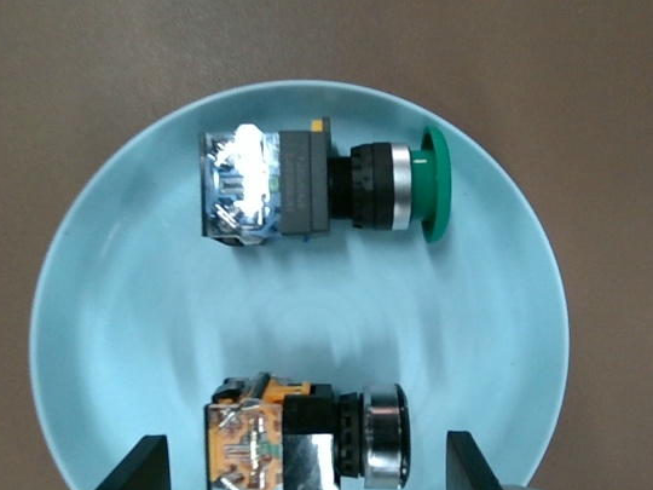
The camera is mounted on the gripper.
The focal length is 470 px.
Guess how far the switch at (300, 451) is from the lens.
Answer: 14.8 cm
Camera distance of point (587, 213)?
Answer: 17.9 cm
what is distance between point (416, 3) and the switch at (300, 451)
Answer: 16.4 cm
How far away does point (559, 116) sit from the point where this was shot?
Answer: 17.8 cm
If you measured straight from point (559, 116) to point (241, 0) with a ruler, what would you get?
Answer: 12.6 cm
